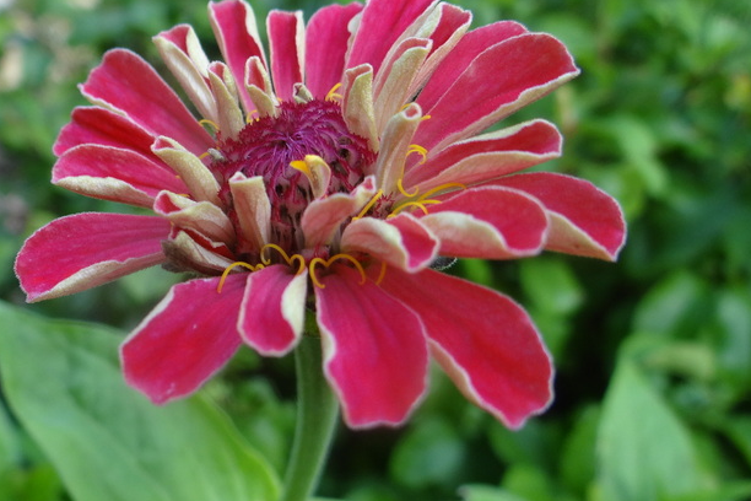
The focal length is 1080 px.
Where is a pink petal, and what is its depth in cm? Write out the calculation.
Position in the image: (480, 343)
Edge pixels: (399, 271), (545, 408)
Apparent size = √((545 - 399)² + (408 - 271)²) = 200 px
Actual size ≈ 2.3 cm
Depth = focal length × actual size / apparent size = 1080 × 2.3 / 200 = 12.4 cm
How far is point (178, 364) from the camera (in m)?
0.12
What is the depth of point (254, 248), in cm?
13.6
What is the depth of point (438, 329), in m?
0.13
